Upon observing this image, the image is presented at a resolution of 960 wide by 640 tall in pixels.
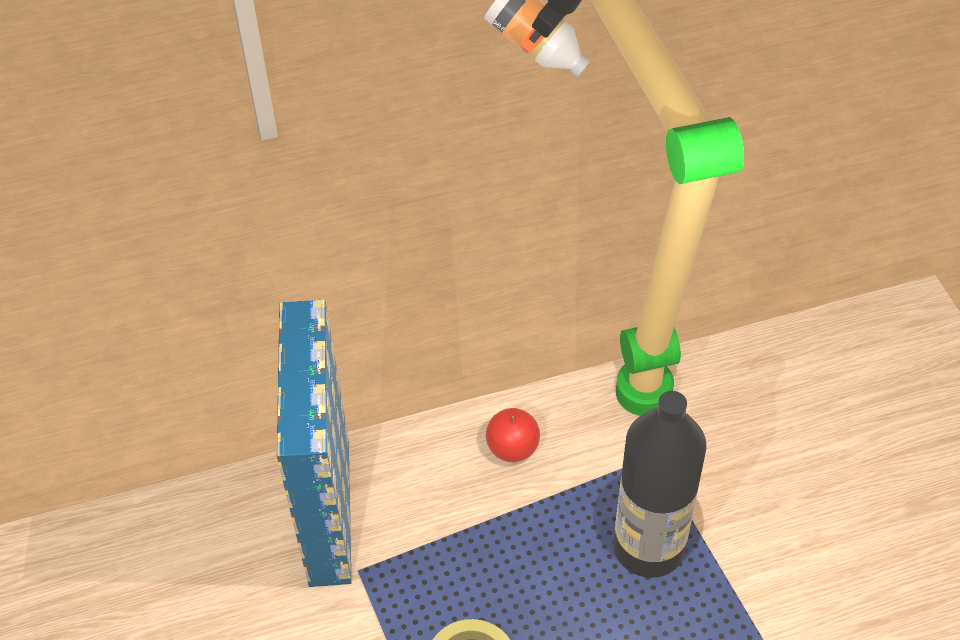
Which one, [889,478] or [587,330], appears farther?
[587,330]

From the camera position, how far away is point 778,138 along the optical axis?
3336 mm

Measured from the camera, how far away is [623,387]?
5.987 feet

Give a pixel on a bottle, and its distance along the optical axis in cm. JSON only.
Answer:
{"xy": [658, 488], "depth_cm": 153.0}

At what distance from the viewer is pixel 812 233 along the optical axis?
3153mm

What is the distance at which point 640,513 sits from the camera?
5.200ft

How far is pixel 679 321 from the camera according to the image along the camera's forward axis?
3007 millimetres

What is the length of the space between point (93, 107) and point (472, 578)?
2144 mm

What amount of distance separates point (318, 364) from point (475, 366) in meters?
1.424

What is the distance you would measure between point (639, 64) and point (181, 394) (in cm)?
166.3

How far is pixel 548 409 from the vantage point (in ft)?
6.063

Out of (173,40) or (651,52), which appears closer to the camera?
(651,52)

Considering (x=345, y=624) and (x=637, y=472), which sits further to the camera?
(x=345, y=624)

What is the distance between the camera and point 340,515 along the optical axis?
1594 mm

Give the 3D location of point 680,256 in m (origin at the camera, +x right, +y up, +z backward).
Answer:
(0.220, 0.070, -1.544)

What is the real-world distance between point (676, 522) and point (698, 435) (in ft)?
0.431

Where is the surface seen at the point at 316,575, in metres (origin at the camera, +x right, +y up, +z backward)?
(-0.195, -0.304, -1.673)

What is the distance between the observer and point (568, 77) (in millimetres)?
3475
